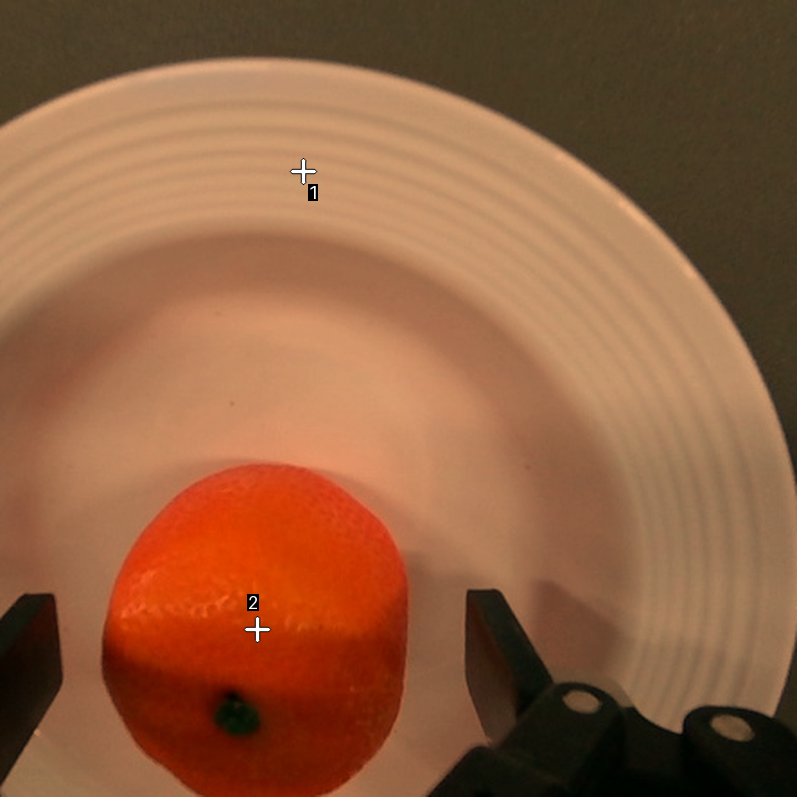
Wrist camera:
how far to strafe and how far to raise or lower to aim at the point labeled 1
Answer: right by 0.9 cm, up by 10.4 cm
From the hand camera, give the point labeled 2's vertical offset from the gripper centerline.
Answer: up by 1.8 cm
